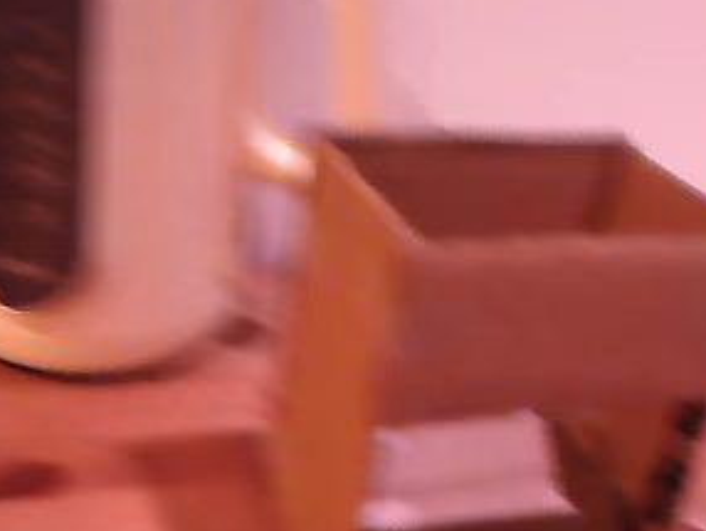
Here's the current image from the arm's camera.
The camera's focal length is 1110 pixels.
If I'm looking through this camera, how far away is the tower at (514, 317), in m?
0.389m.

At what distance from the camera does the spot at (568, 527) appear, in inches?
19.1in.

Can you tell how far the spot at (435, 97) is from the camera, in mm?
721mm.

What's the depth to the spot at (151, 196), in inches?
21.4in.

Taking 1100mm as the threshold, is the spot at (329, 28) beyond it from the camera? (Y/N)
N.

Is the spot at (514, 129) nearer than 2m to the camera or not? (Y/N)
Y.

